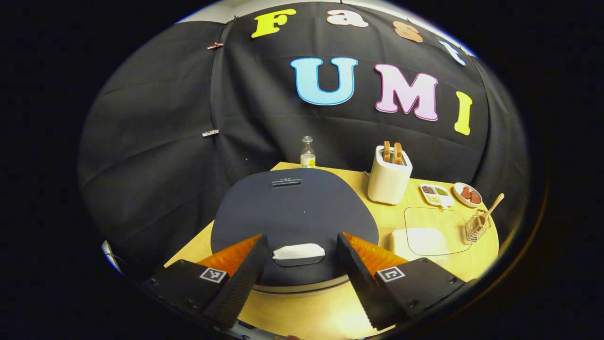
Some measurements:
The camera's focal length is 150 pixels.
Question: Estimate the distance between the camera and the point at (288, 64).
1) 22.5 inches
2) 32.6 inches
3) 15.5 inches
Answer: 1

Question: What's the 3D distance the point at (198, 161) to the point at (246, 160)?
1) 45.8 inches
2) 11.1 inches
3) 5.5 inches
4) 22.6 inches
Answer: 2

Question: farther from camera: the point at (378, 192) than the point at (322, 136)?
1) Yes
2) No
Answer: 2

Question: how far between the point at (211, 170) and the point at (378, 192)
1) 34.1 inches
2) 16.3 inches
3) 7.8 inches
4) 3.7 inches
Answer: 1

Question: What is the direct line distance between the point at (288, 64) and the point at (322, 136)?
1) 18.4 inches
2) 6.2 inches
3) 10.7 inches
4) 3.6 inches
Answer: 1

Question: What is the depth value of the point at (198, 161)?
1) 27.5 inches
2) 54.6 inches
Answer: 1

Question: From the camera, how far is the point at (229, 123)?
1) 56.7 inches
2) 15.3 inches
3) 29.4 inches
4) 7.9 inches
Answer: 3

